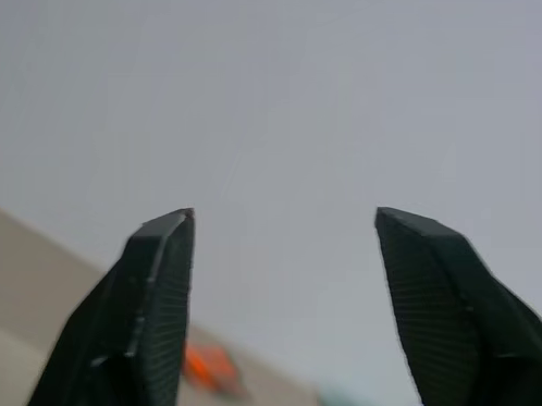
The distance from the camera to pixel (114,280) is 68 mm.
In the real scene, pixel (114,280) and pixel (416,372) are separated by 57 mm, point to point.
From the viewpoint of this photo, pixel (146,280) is 67 mm away.
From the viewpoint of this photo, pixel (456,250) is 75 mm away.
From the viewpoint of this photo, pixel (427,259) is 76 mm away.
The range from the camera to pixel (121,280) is 68 mm.
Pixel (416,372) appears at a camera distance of 83 mm.
